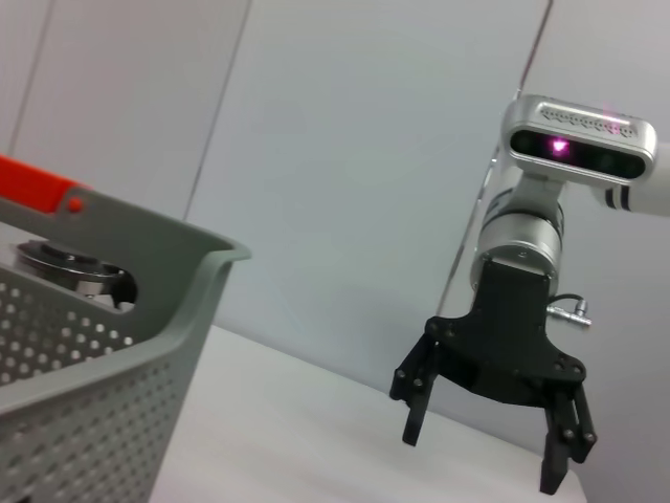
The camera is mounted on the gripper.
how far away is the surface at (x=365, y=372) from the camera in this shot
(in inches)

34in

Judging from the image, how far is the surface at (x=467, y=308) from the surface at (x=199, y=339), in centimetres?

56cm

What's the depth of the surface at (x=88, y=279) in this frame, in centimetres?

51cm

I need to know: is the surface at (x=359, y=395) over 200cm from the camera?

no

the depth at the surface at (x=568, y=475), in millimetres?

772mm

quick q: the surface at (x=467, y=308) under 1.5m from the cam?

yes

